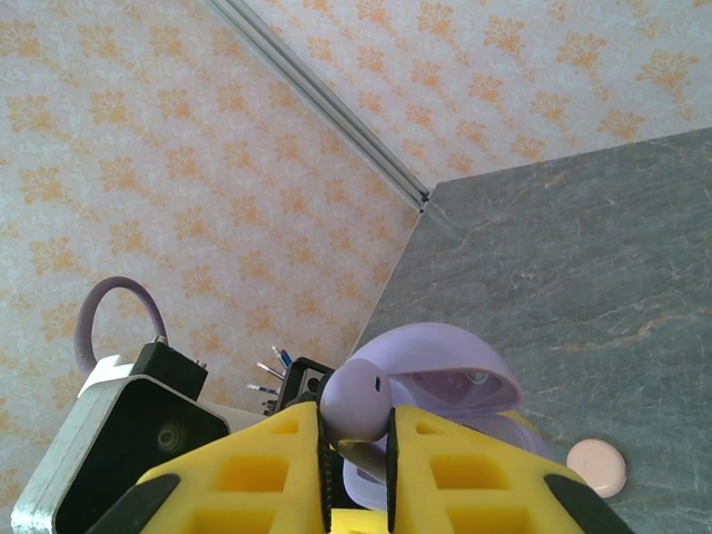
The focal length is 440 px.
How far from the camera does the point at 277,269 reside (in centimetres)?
77.9

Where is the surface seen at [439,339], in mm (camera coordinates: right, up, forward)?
(21, -20, 112)

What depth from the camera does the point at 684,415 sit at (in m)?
0.378

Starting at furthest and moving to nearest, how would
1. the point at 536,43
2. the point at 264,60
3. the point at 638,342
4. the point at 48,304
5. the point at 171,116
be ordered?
the point at 264,60 → the point at 171,116 → the point at 48,304 → the point at 536,43 → the point at 638,342

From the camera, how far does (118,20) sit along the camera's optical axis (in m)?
0.632

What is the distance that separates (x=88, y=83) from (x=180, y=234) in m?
0.244

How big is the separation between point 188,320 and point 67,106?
0.349m

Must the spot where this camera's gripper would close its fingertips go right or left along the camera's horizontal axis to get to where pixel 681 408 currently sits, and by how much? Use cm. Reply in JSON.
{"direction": "right", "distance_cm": 28.5}

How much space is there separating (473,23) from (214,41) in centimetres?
42.1

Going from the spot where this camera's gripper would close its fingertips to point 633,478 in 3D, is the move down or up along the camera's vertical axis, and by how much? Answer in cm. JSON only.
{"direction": "down", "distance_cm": 15.4}

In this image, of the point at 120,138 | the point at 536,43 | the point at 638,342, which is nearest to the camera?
the point at 638,342

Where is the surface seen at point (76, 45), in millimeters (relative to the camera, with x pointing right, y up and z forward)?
(-397, 305, 602)

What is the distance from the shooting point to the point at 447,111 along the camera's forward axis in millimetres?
713

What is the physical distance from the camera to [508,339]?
0.555 metres

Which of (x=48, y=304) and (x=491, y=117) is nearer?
(x=48, y=304)

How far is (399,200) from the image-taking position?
942 mm

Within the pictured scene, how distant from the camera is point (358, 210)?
88.0 cm

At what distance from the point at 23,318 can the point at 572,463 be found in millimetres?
673

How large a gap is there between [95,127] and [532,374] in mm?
673

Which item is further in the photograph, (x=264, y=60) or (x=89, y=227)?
(x=264, y=60)

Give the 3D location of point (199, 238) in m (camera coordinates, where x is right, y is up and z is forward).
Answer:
(-0.259, 0.040, 0.700)

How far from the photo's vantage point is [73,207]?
0.601 meters

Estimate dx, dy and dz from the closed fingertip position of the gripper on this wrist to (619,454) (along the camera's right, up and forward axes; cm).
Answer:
(23.2, -13.6, 29.3)

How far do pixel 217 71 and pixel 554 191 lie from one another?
572 millimetres

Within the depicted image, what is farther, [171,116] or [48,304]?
[171,116]

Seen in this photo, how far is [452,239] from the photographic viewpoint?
75.9 cm

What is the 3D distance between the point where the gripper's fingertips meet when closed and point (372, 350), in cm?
2.5
